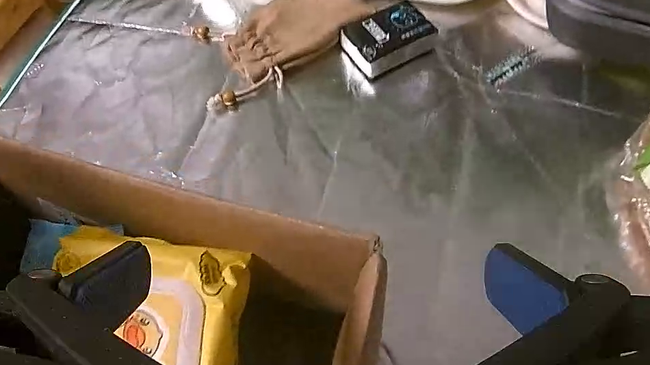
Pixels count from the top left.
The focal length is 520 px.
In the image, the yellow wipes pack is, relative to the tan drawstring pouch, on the left.
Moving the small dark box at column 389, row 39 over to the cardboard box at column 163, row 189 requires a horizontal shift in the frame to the left.
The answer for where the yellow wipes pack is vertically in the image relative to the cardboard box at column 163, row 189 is down.
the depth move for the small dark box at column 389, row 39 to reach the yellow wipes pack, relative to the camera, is closer
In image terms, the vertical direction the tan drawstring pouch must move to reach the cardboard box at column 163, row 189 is down.
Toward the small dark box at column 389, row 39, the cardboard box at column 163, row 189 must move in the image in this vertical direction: up.
